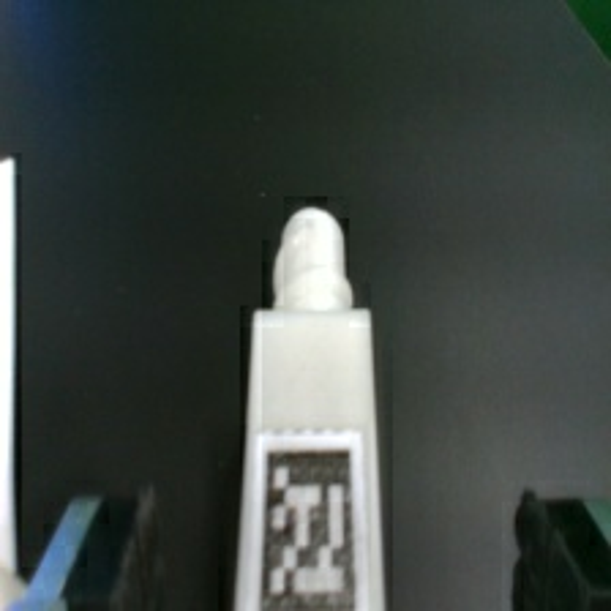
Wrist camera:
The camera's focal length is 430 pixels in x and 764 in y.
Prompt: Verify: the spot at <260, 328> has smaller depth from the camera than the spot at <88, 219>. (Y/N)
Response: Y.

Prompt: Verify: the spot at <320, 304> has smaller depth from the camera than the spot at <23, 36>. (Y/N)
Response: Y.

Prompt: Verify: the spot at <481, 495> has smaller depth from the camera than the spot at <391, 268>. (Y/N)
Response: Y.

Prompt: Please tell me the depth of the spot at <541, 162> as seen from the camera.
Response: Roughly 16.6 centimetres.

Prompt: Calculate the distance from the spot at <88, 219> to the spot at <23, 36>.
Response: Roughly 8.1 centimetres.

